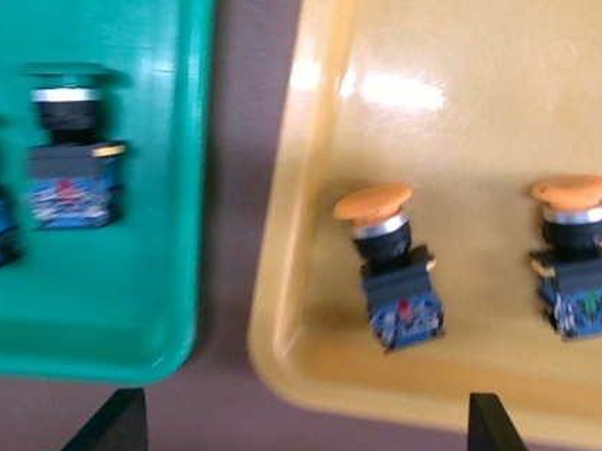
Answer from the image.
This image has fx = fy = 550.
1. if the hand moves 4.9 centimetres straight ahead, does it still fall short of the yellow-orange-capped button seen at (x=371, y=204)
yep
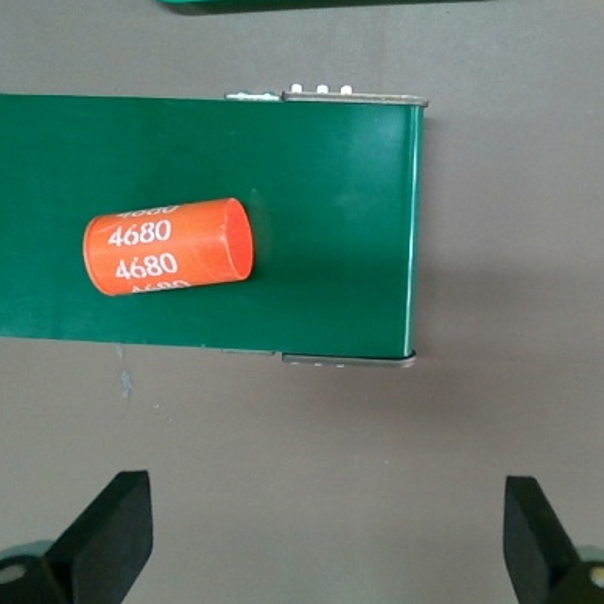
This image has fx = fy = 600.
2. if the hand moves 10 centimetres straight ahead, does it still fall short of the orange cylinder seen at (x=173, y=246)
yep
